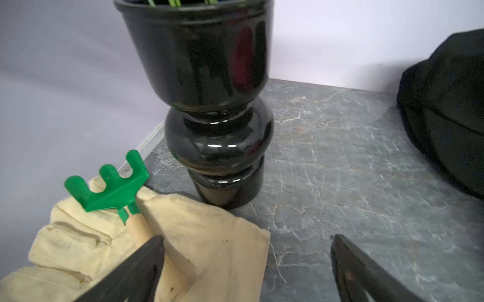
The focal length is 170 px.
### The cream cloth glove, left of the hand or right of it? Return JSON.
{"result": "left"}

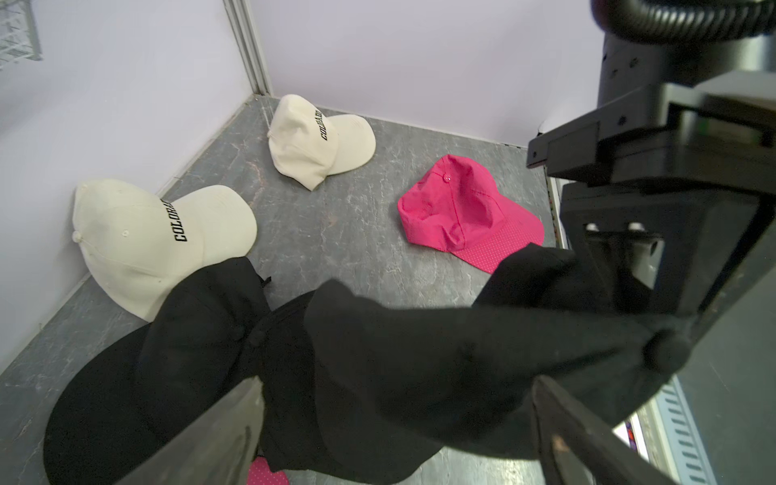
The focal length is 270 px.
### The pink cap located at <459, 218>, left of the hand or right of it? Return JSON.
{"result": "right"}

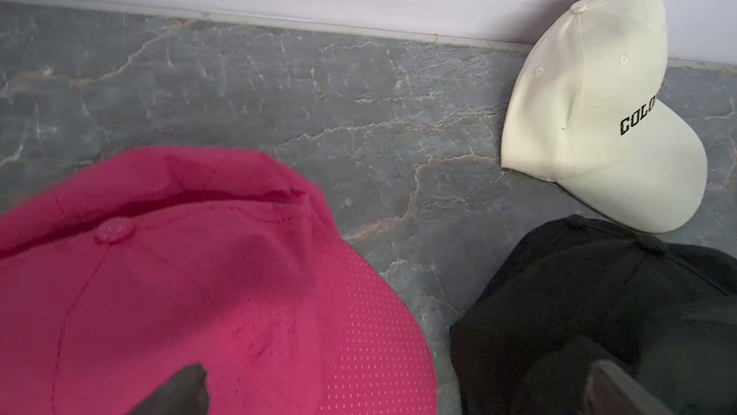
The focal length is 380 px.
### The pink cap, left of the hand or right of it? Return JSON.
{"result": "left"}

